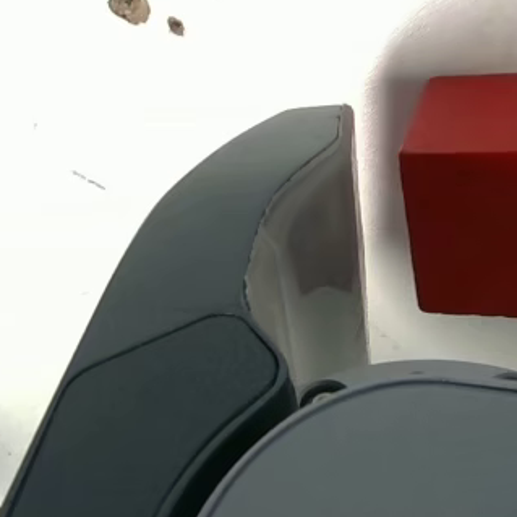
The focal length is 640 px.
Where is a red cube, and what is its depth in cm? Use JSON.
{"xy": [509, 192], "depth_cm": 11.8}
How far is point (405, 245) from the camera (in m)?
0.181
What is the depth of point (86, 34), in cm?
17.5
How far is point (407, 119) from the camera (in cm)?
16.1
